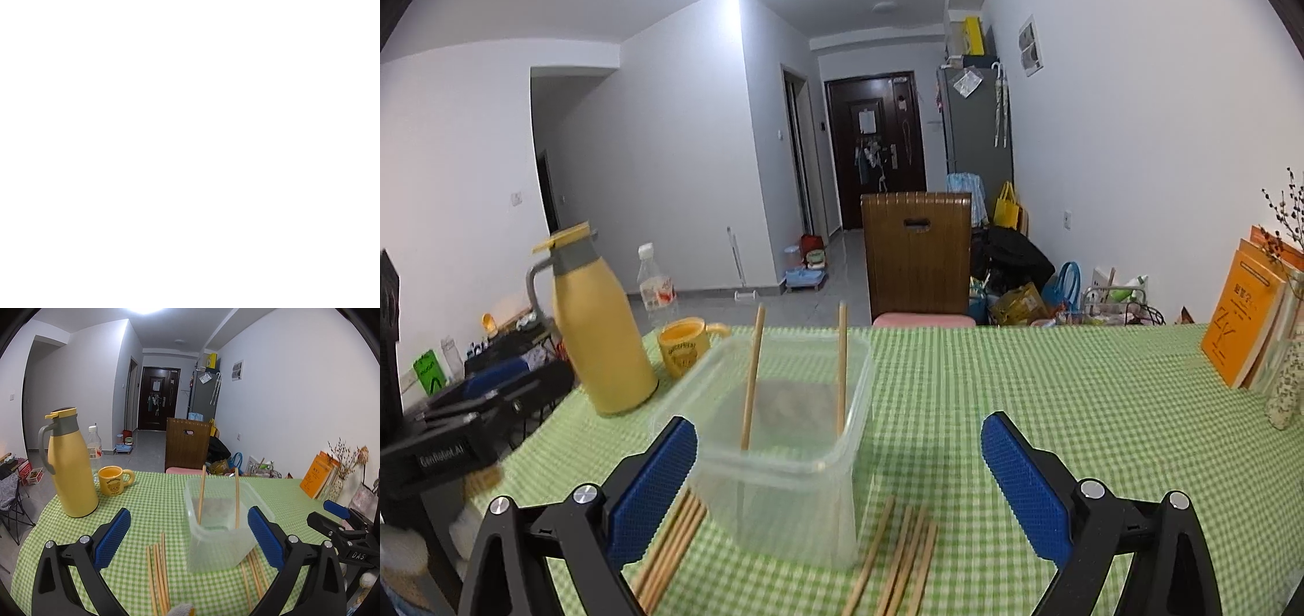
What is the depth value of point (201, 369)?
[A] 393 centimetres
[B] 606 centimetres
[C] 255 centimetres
C
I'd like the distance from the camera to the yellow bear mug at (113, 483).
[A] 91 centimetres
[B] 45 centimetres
B
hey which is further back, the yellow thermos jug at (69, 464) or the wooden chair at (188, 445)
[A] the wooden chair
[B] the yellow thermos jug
A
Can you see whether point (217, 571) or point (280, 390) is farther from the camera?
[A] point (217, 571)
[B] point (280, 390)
B
